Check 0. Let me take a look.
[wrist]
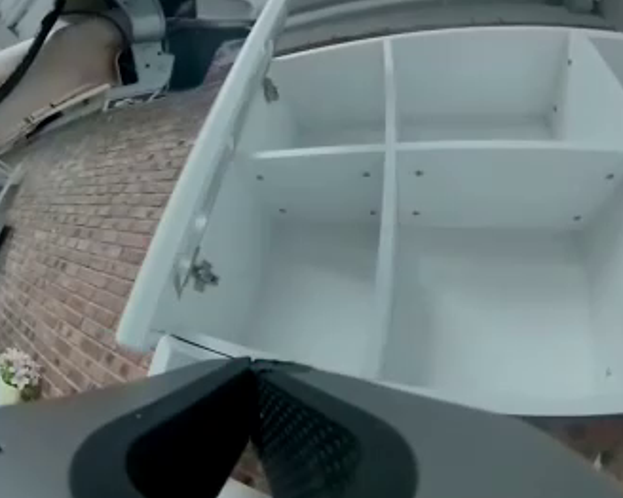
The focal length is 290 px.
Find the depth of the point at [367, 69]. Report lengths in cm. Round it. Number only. 60
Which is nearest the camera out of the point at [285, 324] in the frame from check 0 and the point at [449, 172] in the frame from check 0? point at [449, 172] in the frame from check 0
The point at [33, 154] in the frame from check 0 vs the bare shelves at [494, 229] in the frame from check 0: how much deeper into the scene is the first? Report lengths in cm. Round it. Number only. 128
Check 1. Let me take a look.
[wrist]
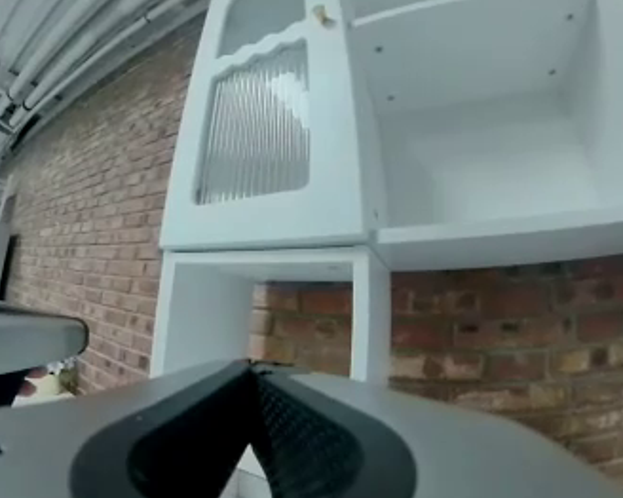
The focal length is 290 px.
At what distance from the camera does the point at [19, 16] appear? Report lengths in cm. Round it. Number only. 96
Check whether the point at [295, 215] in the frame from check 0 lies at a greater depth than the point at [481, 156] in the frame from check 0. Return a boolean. true
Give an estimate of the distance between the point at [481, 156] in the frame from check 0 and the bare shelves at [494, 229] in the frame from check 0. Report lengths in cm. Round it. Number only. 23
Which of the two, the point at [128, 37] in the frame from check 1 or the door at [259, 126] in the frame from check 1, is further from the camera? point at [128, 37] in the frame from check 1
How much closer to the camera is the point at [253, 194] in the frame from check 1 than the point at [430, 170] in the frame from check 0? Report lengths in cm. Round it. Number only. 9
